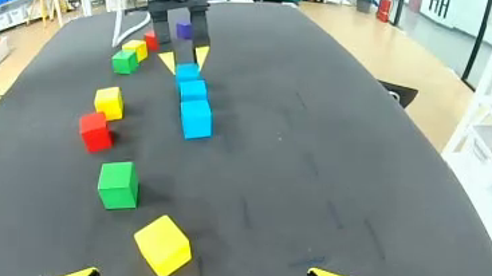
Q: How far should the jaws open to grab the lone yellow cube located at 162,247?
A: about 3.3 centimetres
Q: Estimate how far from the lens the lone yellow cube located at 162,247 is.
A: about 19.1 centimetres
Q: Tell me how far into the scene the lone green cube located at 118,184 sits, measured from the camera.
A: about 23.0 centimetres
